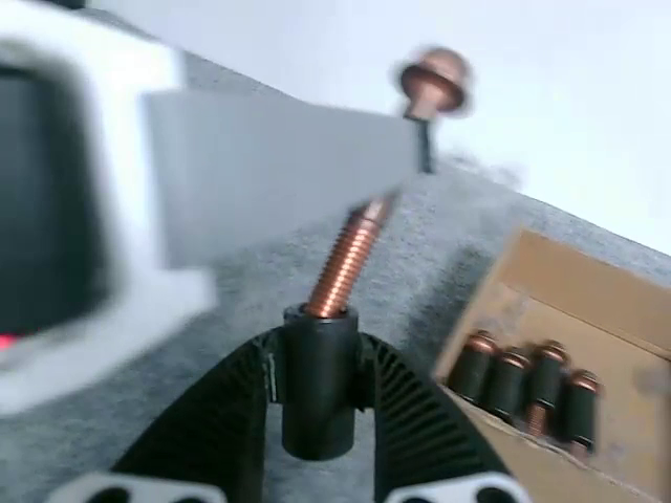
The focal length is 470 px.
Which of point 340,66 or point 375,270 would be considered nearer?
point 375,270

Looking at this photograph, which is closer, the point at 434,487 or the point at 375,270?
the point at 434,487

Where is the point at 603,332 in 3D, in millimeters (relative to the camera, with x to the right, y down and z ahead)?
(173, 55, 322)

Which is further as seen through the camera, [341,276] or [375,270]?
[375,270]

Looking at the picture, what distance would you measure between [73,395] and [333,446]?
0.503ft

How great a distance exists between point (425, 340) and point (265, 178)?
22.7 centimetres

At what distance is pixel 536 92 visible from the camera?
1.423 feet

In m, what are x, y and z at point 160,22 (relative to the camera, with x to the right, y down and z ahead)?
(-0.240, -0.294, 0.608)

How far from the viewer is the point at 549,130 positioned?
443 millimetres

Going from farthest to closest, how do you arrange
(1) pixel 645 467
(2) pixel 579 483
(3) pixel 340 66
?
1. (3) pixel 340 66
2. (1) pixel 645 467
3. (2) pixel 579 483

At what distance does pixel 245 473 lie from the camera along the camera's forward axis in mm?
81

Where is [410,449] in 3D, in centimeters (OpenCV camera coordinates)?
(1.1, 3.6, 8.6)

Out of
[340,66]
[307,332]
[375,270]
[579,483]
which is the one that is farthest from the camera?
[340,66]

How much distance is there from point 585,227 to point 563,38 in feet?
0.565

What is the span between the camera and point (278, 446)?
0.213 meters

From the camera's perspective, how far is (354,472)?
0.211 meters

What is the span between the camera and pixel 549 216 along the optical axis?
45.8cm

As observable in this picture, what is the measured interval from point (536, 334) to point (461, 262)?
82 millimetres

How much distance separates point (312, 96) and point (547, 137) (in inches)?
10.29

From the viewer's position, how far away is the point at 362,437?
22.5 cm

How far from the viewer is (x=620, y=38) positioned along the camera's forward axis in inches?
15.18

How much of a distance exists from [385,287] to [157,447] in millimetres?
249

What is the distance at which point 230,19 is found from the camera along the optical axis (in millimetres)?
556
